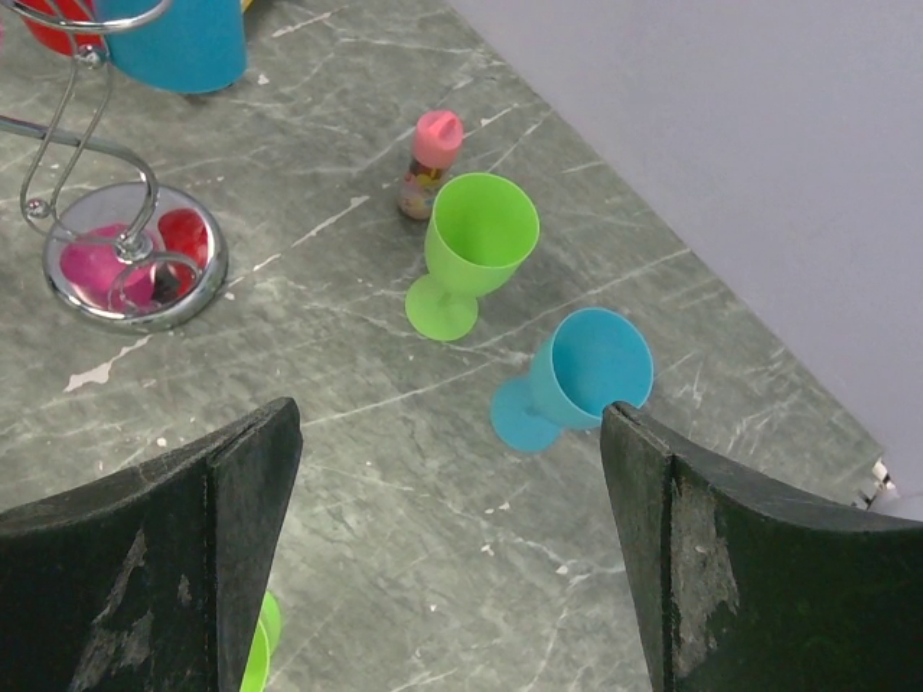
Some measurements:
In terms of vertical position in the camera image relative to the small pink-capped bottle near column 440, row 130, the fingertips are further down.
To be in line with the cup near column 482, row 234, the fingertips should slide 0.4 in right.
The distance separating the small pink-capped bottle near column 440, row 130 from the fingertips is 15.4 in.
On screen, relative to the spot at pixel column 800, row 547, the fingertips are higher.
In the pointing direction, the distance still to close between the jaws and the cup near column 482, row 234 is 11.6 in.
